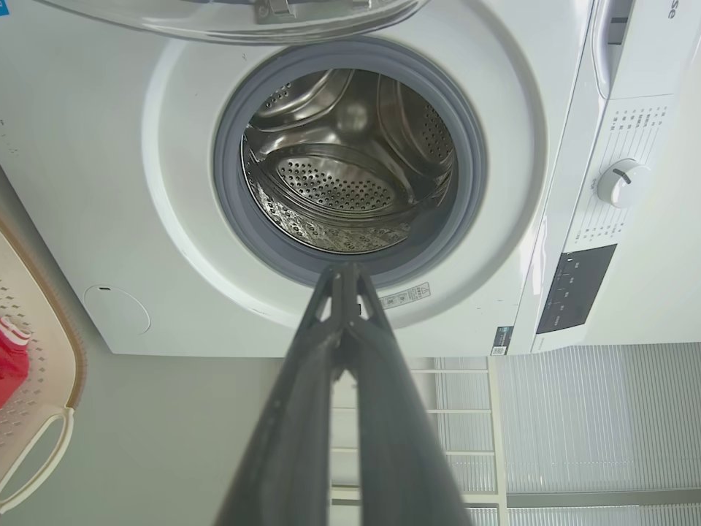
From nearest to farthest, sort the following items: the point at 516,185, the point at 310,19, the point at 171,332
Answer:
the point at 310,19
the point at 516,185
the point at 171,332

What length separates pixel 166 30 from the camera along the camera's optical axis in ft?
1.178

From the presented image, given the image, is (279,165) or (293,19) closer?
(293,19)

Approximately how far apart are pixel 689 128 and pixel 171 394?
1.103 metres

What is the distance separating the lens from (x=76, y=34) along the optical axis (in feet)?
1.201

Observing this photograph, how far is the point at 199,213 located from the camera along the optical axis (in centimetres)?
49.3

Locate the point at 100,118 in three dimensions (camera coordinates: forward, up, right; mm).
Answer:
(415, 172, -299)

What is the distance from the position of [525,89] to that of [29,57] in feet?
1.832

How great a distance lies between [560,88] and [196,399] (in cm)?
106.0

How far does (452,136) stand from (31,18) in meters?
0.485

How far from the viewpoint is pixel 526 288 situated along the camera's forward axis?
1.717 feet

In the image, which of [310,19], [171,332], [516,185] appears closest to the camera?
[310,19]

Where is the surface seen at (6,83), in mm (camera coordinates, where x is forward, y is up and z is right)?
(399, 213, -409)

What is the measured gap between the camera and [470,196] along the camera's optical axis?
0.456 metres

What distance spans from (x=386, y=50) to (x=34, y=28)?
15.18 inches

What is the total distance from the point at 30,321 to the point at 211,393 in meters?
0.730

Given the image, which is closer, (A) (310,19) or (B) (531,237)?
(A) (310,19)

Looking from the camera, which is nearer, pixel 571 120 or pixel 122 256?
pixel 571 120

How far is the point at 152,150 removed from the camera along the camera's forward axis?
1.438ft

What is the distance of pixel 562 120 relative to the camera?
0.392m

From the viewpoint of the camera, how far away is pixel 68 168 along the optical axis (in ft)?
1.491

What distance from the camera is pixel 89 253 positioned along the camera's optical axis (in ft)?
1.734

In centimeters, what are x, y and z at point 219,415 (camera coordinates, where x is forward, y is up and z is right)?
(111.2, -47.0, -40.4)
